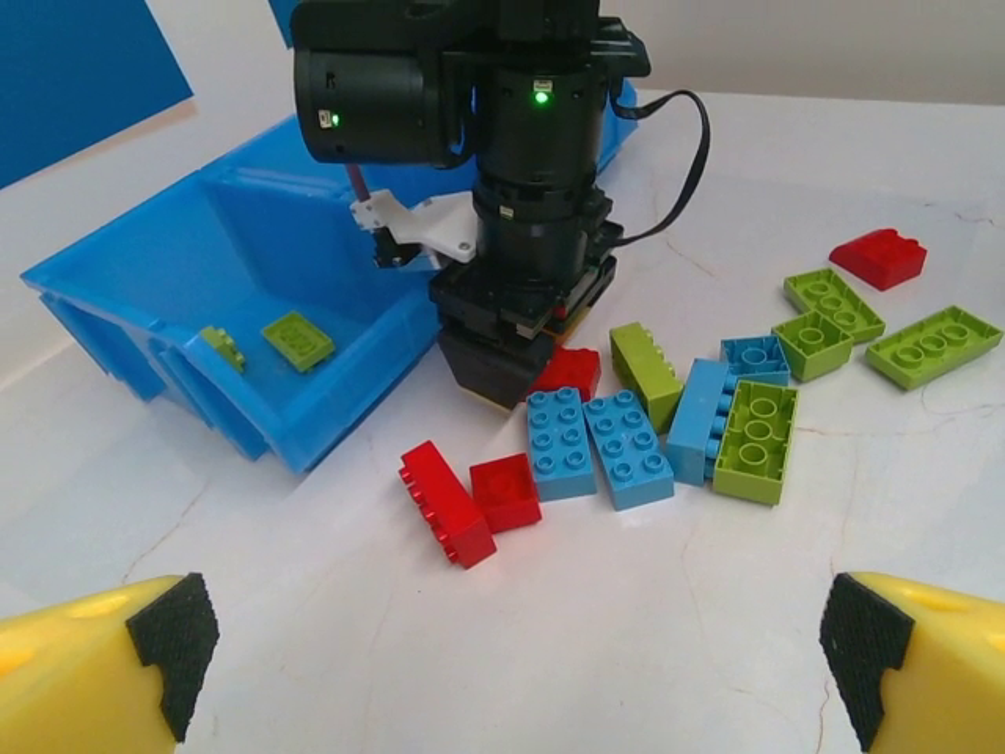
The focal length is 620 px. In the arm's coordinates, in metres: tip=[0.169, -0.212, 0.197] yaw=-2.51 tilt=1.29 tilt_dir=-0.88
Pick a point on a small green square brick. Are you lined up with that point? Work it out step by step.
Small green square brick: pixel (305, 346)
Going straight down, the gripper lands: below the picture
Error right in the picture ~ -0.186 m
Error up in the picture ~ 0.307 m
Picture right, in the arm's axes = (cos(yaw), sin(yaw)) = (cos(-2.51), sin(-2.51)) = (-0.807, -0.590)
Picture up, in the arm's axes = (-sin(yaw), cos(yaw)) = (0.590, -0.807)
Move = error right * picture right + error up * picture up = -0.186 * (-0.807, -0.590) + 0.307 * (0.590, -0.807) = (0.331, -0.138) m
Goal = tip + move = (0.169, -0.212) + (0.331, -0.138) = (0.500, -0.350) m
Length of the move = sqrt(0.331**2 + (-0.138)**2) = 0.359 m
Lined up (within 0.02 m)? 0.359 >= 0.02, so no
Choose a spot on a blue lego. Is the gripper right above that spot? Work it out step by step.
Blue lego: pixel (639, 475)
Going straight down, the gripper lands: below the picture
Error right in the picture ~ 0.034 m
Error up in the picture ~ 0.153 m
Picture right, in the arm's axes = (cos(yaw), sin(yaw)) = (cos(-2.51), sin(-2.51)) = (-0.807, -0.590)
Picture up, in the arm's axes = (-sin(yaw), cos(yaw)) = (0.590, -0.807)
Move = error right * picture right + error up * picture up = 0.034 * (-0.807, -0.590) + 0.153 * (0.590, -0.807) = (0.063, -0.144) m
Goal = tip + move = (0.169, -0.212) + (0.063, -0.144) = (0.232, -0.356) m
Length of the move = sqrt(0.063**2 + (-0.144)**2) = 0.157 m
Lined up (within 0.02 m)? 0.157 >= 0.02, so no
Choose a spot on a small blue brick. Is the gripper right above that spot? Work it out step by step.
Small blue brick: pixel (556, 428)
Going straight down, the gripper lands: below the picture
Error right in the picture ~ -0.006 m
Error up in the picture ~ 0.192 m
Picture right, in the arm's axes = (cos(yaw), sin(yaw)) = (cos(-2.51), sin(-2.51)) = (-0.807, -0.590)
Picture up, in the arm's axes = (-sin(yaw), cos(yaw)) = (0.590, -0.807)
Move = error right * picture right + error up * picture up = -0.006 * (-0.807, -0.590) + 0.192 * (0.590, -0.807) = (0.118, -0.151) m
Goal = tip + move = (0.169, -0.212) + (0.118, -0.151) = (0.287, -0.363) m
Length of the move = sqrt(0.118**2 + (-0.151)**2) = 0.192 m
Lined up (within 0.02 m)? 0.192 >= 0.02, so no
